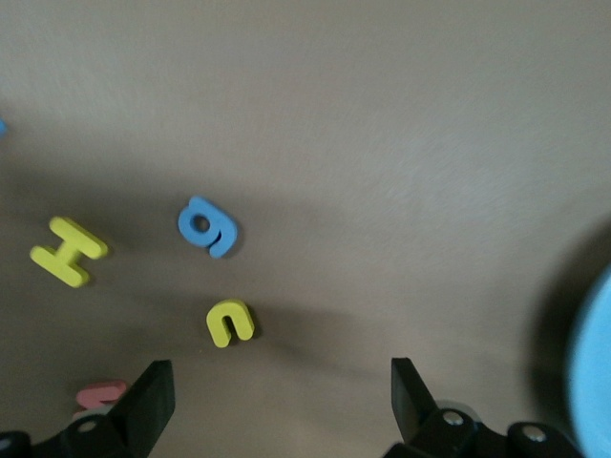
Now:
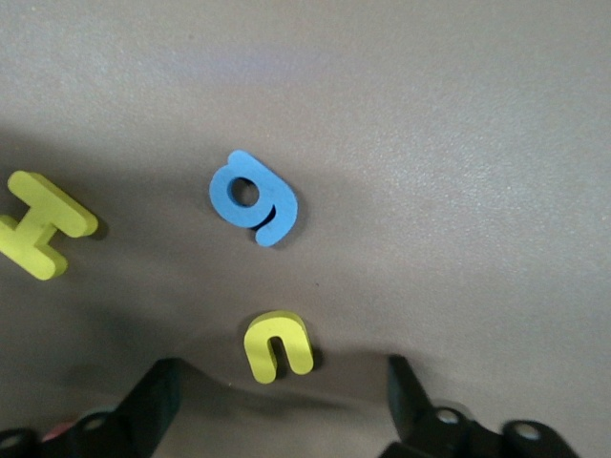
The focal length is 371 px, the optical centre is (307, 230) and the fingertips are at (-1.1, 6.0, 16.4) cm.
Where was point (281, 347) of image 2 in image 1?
[231, 322]
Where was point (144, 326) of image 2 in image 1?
[141, 315]
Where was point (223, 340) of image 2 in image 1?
[193, 320]
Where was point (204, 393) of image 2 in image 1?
[182, 357]
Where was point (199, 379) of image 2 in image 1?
[178, 347]
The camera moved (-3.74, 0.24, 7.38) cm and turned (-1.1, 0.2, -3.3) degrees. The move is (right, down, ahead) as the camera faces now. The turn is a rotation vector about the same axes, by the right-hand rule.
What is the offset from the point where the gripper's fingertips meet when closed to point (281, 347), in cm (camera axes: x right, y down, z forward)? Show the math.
Same point in image 1: (231, 322)
Lens distortion: small
Corrected for the turn = (231, 322) rotated by (1.1, -0.2, 3.3) degrees = (225, 310)
Shift in x = 225 - 281 = -56 px
Pixels from centre = 225 - 307 = -82 px
Depth = (focal length * move right - pixels from centre * move ahead) / shift = (371 * (-3.74) - (-82) * 7.38) / (-56) = (-1387.54 - (-605.16)) / (-56) = -782.38 / (-56) = 14.0 cm
Right of the camera = (x - centre x) * depth / focal length = (281 - 307) * 14.0 / 371 = -1.0 cm
Down from the camera = (y - centre y) * depth / focal length = (347 - 230) * 14.0 / 371 = 4.4 cm
Offset = (right, down, depth) - fingertips = (-1.0, 4.4, 14.0) - (-1.1, 6.0, 16.4) = (0.1, -1.6, -2.4) cm
Is that point where the fingertips would close? no
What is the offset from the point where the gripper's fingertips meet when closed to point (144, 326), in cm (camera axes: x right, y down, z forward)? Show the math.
Same point in image 1: (141, 315)
Lens distortion: small
Corrected for the turn = (141, 315) rotated by (1.1, -0.2, 3.3) degrees = (136, 298)
Shift in y = 298 - 326 = -28 px
Pixels from centre = 298 - 230 = 68 px
Depth = (focal length * move down - pixels from centre * move ahead) / shift = (371 * 0.24 - 68 * 7.38) / (-28) = (89.04 - 501.84) / (-28) = -412.8 / (-28) = 14.7 cm
Right of the camera = (x - centre x) * depth / focal length = (144 - 307) * 14.7 / 371 = -6.5 cm
Down from the camera = (y - centre y) * depth / focal length = (326 - 230) * 14.7 / 371 = 3.8 cm
Offset = (right, down, depth) - fingertips = (-6.5, 3.8, 14.7) - (-1.1, 6.0, 16.4) = (-5.4, -2.2, -1.7) cm
Is that point where the fingertips would close? no
